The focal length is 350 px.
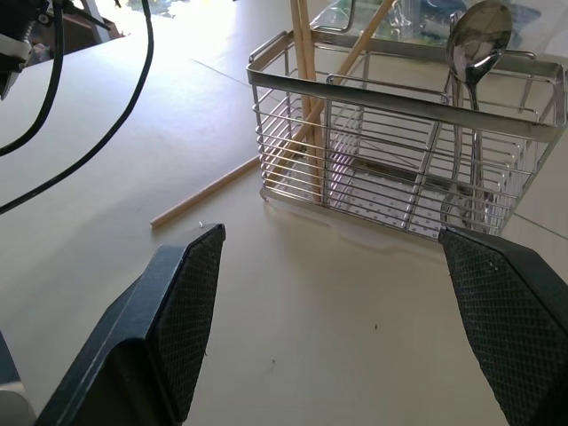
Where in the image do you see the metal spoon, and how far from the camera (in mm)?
(474,40), 221 mm

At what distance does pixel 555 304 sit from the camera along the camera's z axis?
0.197ft

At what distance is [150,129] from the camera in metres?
0.465

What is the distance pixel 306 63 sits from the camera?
29.4 cm

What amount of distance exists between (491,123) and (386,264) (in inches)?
5.30

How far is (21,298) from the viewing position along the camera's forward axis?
0.292m

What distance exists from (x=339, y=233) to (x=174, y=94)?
0.362 m

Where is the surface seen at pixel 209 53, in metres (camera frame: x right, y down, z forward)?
(-0.127, -0.292, 0.635)

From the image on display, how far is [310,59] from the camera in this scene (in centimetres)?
29.2

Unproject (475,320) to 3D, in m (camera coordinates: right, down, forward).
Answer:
(0.046, 0.025, 0.081)

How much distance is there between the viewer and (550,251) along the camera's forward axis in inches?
11.29

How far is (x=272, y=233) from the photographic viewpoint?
324mm

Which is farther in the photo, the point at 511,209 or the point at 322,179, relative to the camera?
the point at 322,179

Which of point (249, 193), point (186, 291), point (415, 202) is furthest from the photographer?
point (249, 193)

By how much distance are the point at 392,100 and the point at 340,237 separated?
13.7 cm

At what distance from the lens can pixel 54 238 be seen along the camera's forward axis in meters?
0.336

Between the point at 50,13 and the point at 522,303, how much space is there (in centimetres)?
34.0

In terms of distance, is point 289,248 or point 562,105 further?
point 289,248
